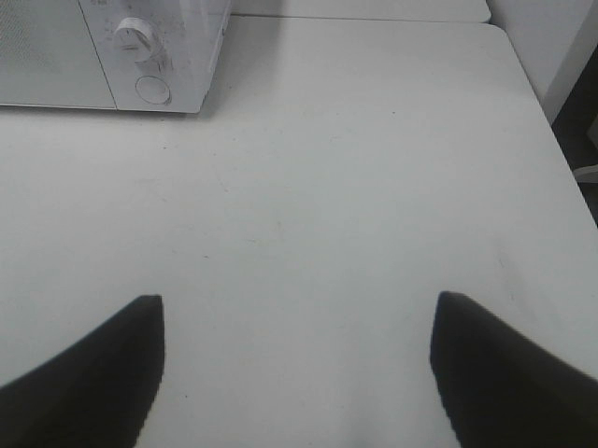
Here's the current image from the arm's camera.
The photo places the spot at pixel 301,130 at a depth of 53.2 cm.
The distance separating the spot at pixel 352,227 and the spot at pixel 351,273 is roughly 5.1 cm.
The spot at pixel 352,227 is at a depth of 44.3 cm.
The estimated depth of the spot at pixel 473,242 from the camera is 43.5 cm.
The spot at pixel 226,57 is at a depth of 62.1 cm.
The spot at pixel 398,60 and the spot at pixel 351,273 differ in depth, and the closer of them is the spot at pixel 351,273.
